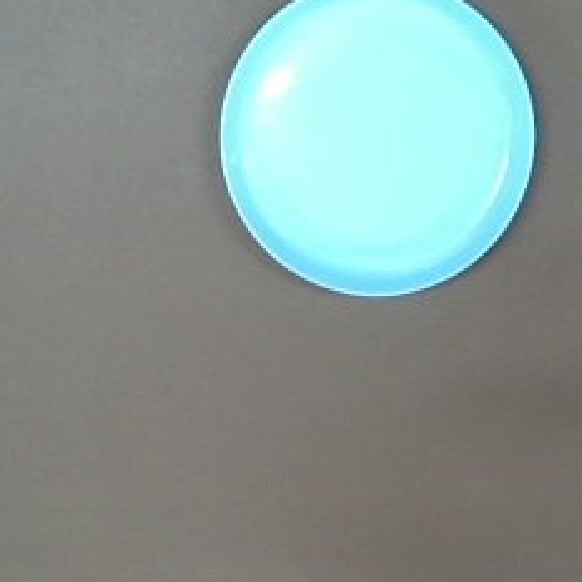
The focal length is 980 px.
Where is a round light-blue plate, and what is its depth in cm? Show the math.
Pixel: (380, 104)
Endpoints: (222, 136), (533, 136)
Apparent size = 533 − 222 = 311 px
Physical size ≈ 18.4 cm
Depth = focal length × physical size / apparent size = 980 × 18.4 / 311 = 58.0 cm
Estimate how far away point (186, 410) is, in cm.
63.2
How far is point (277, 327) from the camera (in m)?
0.618
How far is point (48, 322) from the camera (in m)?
0.622
